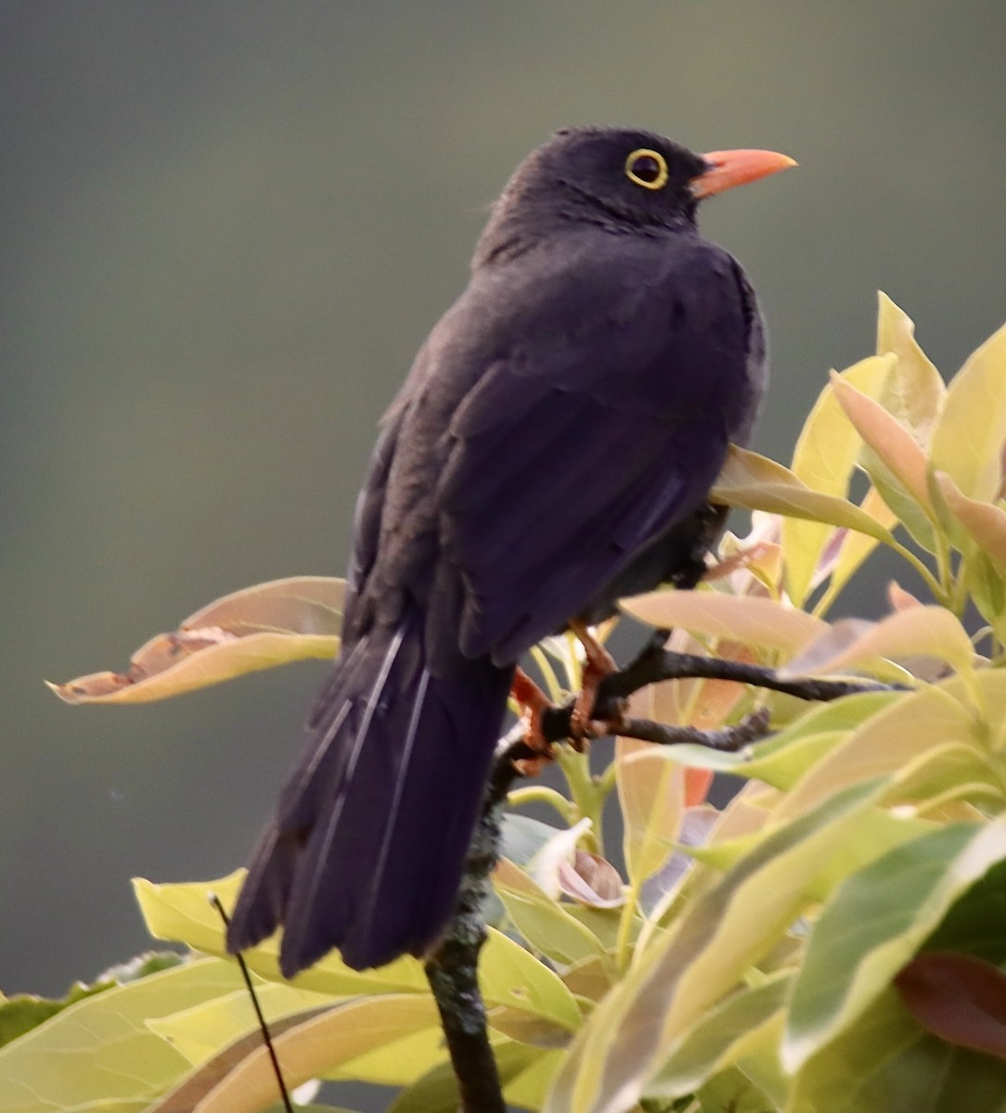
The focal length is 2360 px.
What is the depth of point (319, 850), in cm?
50.4
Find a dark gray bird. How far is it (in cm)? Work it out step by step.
Location: (509, 522)
Edges: (288, 976), (682, 148)
Size in the image = sqrt((682 - 288)^2 + (976 - 148)^2) = 917 px
Real size ≈ 24.7 cm
Depth = focal length * real size / size in the image = 2360 * 24.7 / 917 = 63.6 cm
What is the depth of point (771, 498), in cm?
51.0
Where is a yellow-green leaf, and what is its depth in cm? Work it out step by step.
Location: (225, 644)
Edges: (62, 699), (341, 601)
Size in the image = sqrt((341 - 62)^2 + (699 - 601)^2) = 296 px
Real size ≈ 6.9 cm
Depth = focal length * real size / size in the image = 2360 * 6.9 / 296 = 55.0 cm
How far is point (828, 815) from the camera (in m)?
0.406
